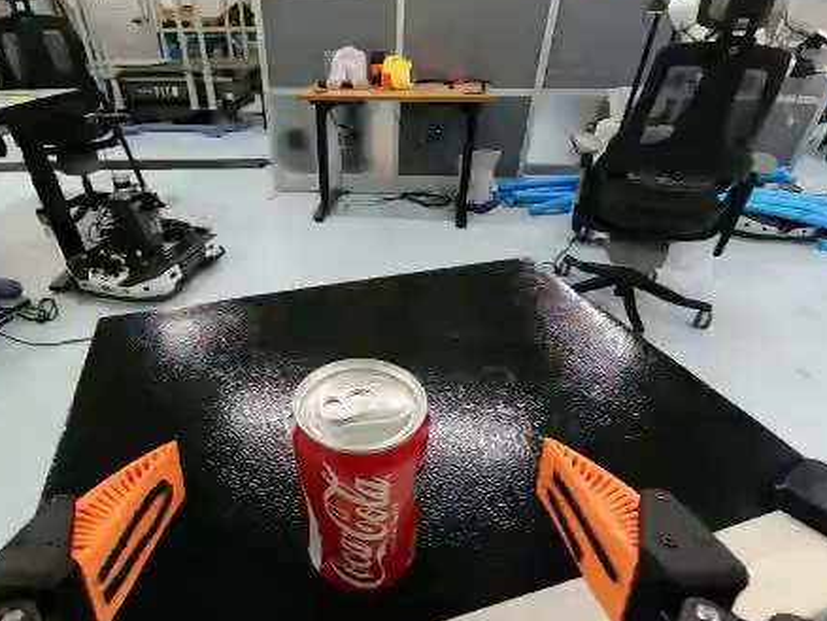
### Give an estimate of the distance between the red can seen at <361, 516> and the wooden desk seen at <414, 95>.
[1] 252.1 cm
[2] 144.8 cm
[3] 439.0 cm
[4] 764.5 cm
[1]

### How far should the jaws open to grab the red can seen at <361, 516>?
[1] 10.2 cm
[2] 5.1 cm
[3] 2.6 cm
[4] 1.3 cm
[2]

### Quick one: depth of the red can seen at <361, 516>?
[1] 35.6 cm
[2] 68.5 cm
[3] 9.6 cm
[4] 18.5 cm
[4]

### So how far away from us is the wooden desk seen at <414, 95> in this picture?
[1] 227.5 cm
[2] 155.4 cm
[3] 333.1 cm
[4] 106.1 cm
[1]

